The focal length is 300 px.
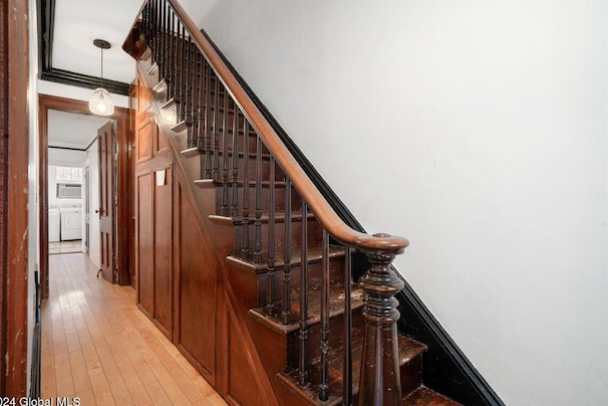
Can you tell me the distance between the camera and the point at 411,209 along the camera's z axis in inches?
63.7

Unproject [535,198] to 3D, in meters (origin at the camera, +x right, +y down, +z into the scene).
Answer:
(0.93, -0.02, 1.23)

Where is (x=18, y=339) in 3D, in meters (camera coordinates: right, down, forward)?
(-0.47, 0.22, 0.49)

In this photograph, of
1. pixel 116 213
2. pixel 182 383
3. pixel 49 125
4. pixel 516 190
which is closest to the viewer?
pixel 516 190

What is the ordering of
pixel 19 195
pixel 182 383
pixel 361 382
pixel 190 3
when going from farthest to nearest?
pixel 190 3, pixel 182 383, pixel 361 382, pixel 19 195

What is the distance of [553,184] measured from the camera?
119cm

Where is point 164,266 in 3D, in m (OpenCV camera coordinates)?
(-1.23, 0.56, 2.61)

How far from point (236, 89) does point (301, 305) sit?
41.8 inches

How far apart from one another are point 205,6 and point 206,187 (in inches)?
105

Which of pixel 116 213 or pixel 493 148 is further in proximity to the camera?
pixel 116 213

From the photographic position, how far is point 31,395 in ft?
4.74

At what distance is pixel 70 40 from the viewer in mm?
3400

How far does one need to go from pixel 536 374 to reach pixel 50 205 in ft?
38.5

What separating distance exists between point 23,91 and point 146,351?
237 centimetres

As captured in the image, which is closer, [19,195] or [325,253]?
[19,195]

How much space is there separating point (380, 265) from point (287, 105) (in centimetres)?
182

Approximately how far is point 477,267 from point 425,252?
245mm

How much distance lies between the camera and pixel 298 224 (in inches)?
78.2

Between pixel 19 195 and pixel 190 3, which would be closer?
pixel 19 195

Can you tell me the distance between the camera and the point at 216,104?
67.9 inches

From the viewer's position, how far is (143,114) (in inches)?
118

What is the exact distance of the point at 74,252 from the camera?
7.09 metres

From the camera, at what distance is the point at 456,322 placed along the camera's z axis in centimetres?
145
